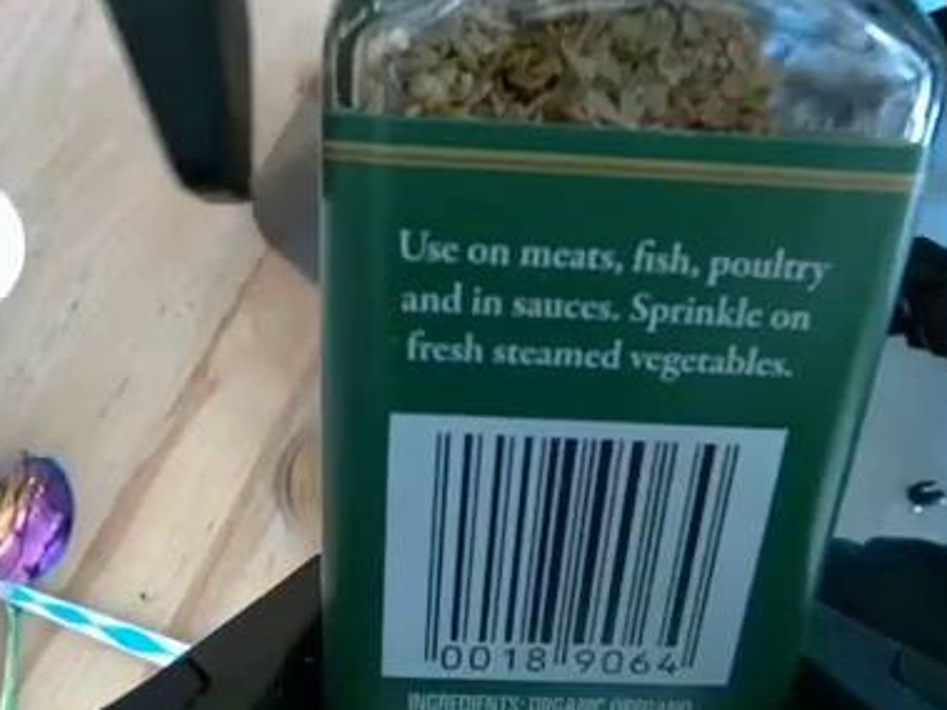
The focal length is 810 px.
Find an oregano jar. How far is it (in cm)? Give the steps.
Position in the image: (628, 428)
Edges: (326, 427), (858, 427)
Apparent size = 858 − 326 = 532 px
Real size ≈ 3.9 cm
Depth = focal length × real size ÷ apparent size = 810 × 3.9 ÷ 532 = 5.9 cm
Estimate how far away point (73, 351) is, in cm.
32.5
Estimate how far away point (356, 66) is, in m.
0.052
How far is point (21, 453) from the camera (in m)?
0.310
